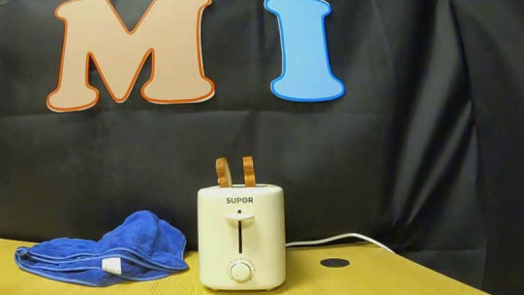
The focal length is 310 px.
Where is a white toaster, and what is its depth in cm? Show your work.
Position in the image: (240, 213)
Edges: (197, 238), (284, 236)
Size in the image = √((284 - 197)² + (238 - 236)²) = 87 px
Actual size ≈ 13.1 cm
Distance from the camera = focal length × actual size / size in the image = 310 × 13.1 / 87 = 46.7 cm
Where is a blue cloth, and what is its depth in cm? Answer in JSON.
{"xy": [138, 251], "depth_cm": 54.3}
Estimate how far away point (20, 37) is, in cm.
59.7
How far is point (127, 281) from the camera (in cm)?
49.1
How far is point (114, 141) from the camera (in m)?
0.664
